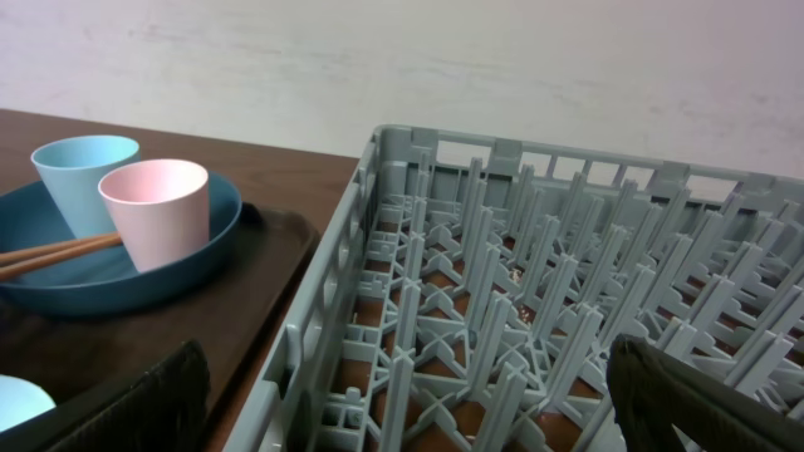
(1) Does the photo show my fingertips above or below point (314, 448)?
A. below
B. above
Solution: B
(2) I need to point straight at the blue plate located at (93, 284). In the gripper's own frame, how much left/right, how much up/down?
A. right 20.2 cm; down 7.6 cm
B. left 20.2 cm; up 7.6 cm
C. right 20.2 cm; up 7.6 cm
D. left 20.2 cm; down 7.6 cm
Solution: D
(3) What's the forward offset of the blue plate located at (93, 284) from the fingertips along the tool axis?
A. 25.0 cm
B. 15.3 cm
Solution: B
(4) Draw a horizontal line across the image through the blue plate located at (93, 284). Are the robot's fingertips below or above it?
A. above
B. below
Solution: B
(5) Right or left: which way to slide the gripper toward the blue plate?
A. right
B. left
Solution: B
